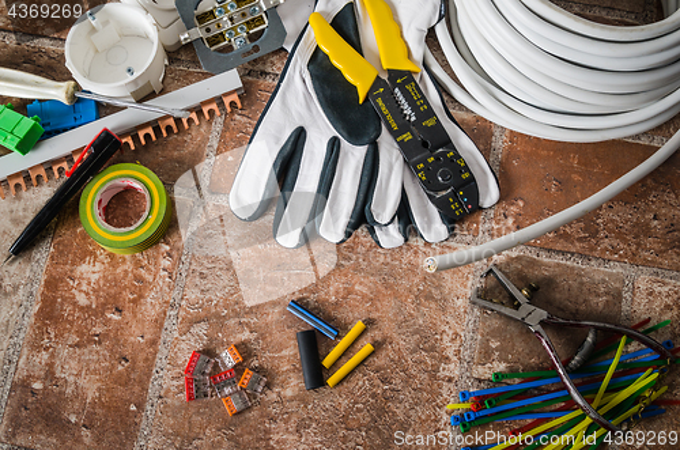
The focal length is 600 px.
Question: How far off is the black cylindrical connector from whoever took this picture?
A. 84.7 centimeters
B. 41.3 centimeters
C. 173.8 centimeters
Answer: B

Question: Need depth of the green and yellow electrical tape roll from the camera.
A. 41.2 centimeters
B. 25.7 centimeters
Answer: A

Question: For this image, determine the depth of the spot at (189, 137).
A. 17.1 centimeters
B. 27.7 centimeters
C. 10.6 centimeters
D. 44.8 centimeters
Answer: D

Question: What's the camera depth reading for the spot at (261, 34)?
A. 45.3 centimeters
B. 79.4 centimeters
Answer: A

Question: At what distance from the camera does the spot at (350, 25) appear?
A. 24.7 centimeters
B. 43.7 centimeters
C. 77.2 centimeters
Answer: B

